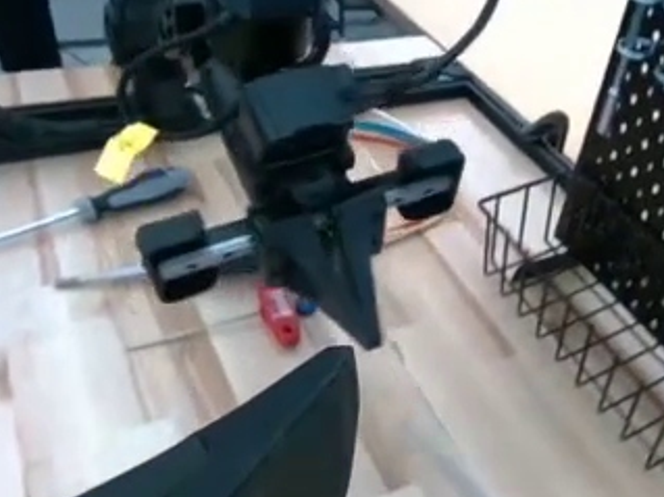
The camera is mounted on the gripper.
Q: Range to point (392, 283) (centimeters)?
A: 60.0
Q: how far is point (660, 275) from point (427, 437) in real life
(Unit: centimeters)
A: 22.4
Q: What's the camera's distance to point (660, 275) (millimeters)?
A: 496
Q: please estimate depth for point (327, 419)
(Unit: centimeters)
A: 8.8
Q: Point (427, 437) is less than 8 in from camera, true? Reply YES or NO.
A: NO
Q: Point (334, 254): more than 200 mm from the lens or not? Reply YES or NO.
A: YES
